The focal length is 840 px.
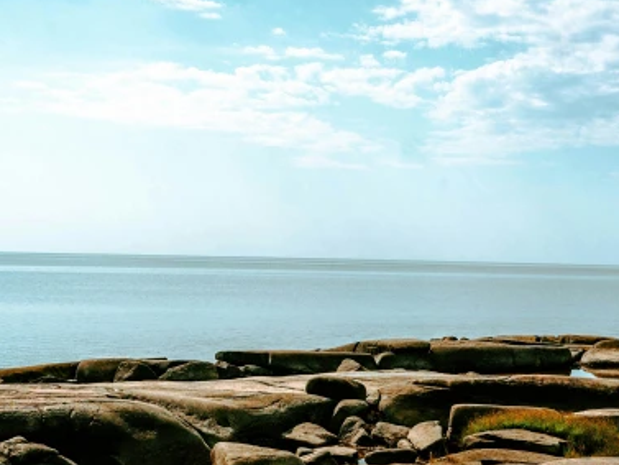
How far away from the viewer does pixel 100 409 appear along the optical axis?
346 inches

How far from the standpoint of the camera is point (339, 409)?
1100cm

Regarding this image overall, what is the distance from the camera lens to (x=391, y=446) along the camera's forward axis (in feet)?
31.6

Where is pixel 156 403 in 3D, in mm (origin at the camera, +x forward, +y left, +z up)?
(9820, 1823, -2047)

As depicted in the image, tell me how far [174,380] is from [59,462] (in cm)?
647

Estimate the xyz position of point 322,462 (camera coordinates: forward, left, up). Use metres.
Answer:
(8.42, -0.13, -2.36)

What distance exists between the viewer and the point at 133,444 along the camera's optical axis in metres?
8.46

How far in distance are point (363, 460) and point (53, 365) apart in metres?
9.46

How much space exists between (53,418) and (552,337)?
18.4 meters

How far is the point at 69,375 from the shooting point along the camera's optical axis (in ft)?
53.0

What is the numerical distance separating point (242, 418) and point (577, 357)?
1270cm

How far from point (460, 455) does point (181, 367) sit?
822 centimetres

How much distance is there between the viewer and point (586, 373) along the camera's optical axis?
59.2ft

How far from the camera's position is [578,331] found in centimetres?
3512

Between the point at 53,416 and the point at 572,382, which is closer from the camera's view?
the point at 53,416

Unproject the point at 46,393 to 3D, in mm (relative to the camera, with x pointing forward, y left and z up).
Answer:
(9676, 3098, -1905)

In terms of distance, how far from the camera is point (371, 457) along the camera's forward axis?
8405mm

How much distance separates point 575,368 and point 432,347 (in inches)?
141

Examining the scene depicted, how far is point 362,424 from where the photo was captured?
1038 centimetres

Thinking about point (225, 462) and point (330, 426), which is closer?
point (225, 462)
